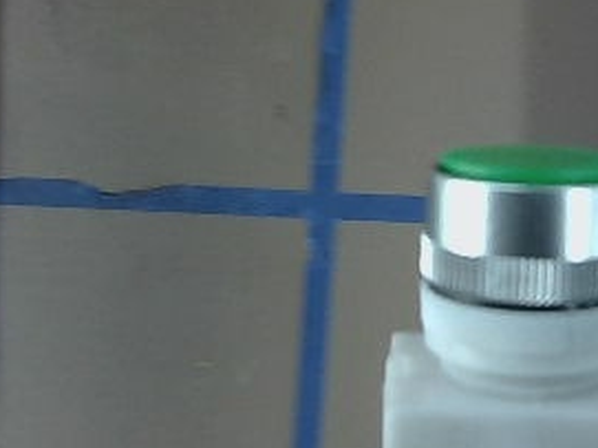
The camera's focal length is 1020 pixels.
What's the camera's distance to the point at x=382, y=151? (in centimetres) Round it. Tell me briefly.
The point at x=382, y=151 lies at roughly 36 centimetres from the camera.

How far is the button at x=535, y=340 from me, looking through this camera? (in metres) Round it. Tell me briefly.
The button at x=535, y=340 sits 0.13 metres from the camera.

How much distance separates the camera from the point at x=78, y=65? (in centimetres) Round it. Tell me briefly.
Along the camera's viewing axis, the point at x=78, y=65 is 36 centimetres out.

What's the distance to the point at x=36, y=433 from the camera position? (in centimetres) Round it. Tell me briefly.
Looking through the camera, the point at x=36, y=433 is about 39 centimetres away.

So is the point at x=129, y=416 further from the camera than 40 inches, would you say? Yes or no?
No

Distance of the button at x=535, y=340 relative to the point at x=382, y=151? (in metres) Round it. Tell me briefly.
Measured in 3D, the distance from the point at x=382, y=151 to the button at x=535, y=340 is 0.23 metres.

